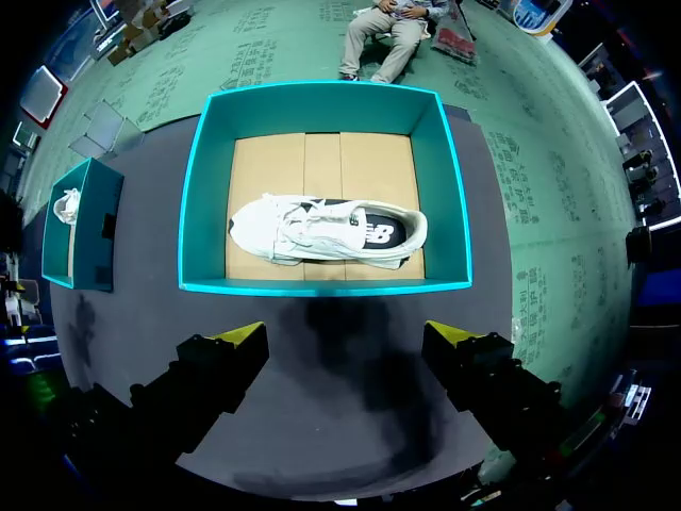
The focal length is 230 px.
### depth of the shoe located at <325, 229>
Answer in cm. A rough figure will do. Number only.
28

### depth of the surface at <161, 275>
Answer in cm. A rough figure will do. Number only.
35

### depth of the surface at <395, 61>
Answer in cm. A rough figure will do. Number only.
104

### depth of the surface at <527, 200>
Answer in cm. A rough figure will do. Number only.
132

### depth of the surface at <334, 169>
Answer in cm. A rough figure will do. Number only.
39

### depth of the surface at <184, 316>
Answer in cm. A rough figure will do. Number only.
34

